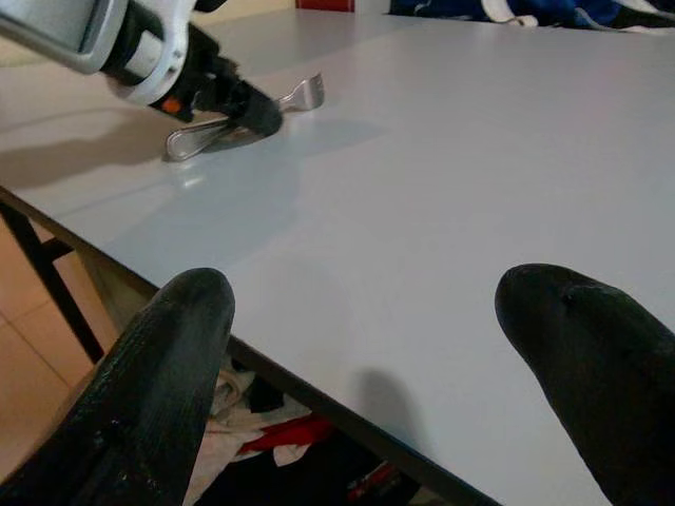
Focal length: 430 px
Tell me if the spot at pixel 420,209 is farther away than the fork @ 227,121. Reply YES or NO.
NO.
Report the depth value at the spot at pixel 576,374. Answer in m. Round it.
0.08 metres.
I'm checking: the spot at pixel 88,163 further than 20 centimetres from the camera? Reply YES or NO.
YES.
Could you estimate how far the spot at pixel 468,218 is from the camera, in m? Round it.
0.23 metres.
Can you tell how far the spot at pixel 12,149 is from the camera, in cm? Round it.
35 centimetres.
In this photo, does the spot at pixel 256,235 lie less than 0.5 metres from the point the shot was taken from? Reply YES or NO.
YES.
